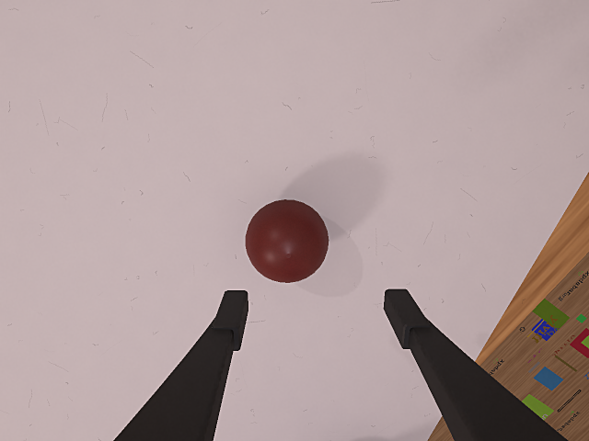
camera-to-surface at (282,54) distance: 9.3 inches
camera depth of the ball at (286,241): 8.4 inches
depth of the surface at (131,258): 10.6 inches
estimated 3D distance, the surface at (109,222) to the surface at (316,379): 8.4 inches
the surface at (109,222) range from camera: 10.3 inches
